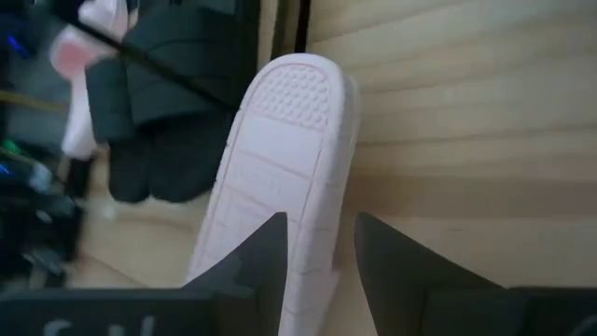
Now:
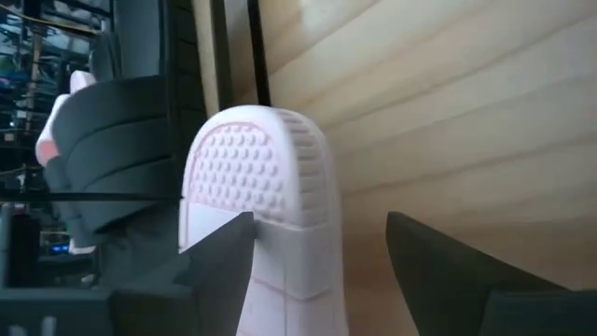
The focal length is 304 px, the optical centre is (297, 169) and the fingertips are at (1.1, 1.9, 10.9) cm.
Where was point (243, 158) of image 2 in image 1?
[302, 88]
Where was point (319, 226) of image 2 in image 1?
[345, 140]
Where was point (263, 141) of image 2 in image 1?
[321, 79]
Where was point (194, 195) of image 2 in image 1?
[251, 108]
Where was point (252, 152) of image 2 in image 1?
[310, 85]
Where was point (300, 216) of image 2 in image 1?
[336, 131]
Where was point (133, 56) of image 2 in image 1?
out of view
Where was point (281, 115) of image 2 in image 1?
[338, 65]
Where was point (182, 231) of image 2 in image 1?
[232, 133]
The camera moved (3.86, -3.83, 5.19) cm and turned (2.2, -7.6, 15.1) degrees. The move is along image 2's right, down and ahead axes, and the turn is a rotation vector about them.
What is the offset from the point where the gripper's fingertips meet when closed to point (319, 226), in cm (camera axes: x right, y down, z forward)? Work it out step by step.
In image 1: (345, 140)
Lens distortion: small
Corrected for the turn = (345, 140) rotated by (-2.2, 7.6, -15.1) degrees = (379, 134)
Shift in y = 134 - 226 = -92 px
Pixels from centre = 134 - 169 = -35 px
Depth = (focal length · move down - pixels from centre · move ahead) / shift = (304 · (-3.83) - (-35) · 5.19) / (-92) = (-1164.32 - (-181.65)) / (-92) = -982.67 / (-92) = 10.7 cm
Right of the camera = (x - centre x) · depth / focal length = (319 - 297) · 10.7 / 304 = 0.8 cm
Down from the camera = (y - centre y) · depth / focal length = (226 - 169) · 10.7 / 304 = 2.0 cm
From the fingertips = (right, down, depth) - fingertips = (0.8, 2.0, 10.7) - (1.1, 1.9, 10.9) = (-0.3, 0.1, -0.2) cm
Between the fingers? yes
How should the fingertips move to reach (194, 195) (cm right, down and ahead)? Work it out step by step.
In image 1: (251, 108)
Lens distortion: small
Corrected for the turn = (251, 108) rotated by (-2.2, 7.6, -15.1) degrees = (279, 129)
Shift in x = 279 - 194 = 85 px
Pixels from centre = 279 - 297 = -18 px
Depth = (focal length · move right - pixels from centre · move ahead) / shift = (304 · 3.86 - (-18) · 5.19) / 85 = (1173.44 - (-93.42)) / 85 = 1266.86 / 85 = 14.9 cm
Right of the camera = (x - centre x) · depth / focal length = (194 - 297) · 14.9 / 304 = -5.0 cm
Down from the camera = (y - centre y) · depth / focal length = (195 - 169) · 14.9 / 304 = 1.3 cm
From the fingertips = (right, down, depth) - fingertips = (-5.0, 1.3, 14.9) - (1.1, 1.9, 10.9) = (-6.1, -0.6, 4.0) cm
Between the fingers? no
